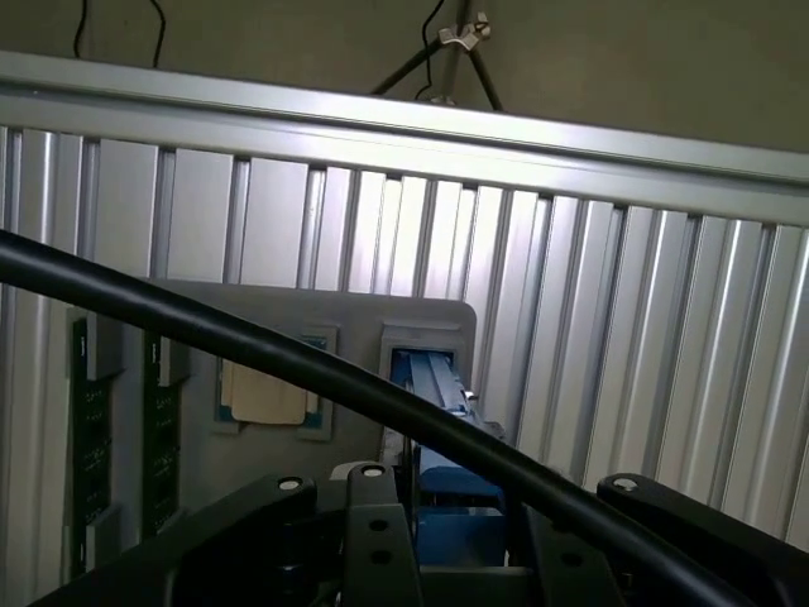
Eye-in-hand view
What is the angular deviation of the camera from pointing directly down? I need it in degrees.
5
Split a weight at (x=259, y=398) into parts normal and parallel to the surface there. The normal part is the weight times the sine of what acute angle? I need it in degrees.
85
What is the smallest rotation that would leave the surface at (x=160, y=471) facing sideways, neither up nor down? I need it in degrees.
21
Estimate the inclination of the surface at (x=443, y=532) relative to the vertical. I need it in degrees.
86
